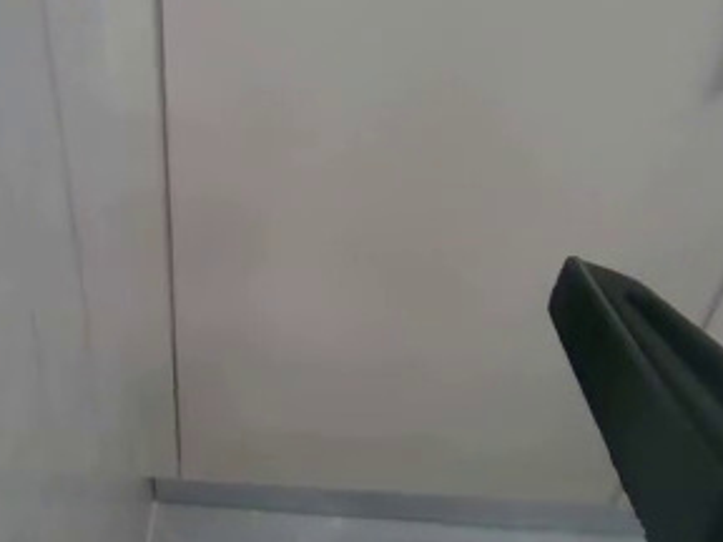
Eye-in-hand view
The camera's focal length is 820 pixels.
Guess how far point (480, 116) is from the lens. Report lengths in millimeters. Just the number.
511

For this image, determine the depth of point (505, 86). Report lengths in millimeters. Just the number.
502

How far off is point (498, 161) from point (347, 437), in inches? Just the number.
10.8

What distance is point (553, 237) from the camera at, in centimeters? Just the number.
56.7

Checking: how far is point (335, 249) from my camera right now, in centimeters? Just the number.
55.9

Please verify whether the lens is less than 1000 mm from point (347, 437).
Yes

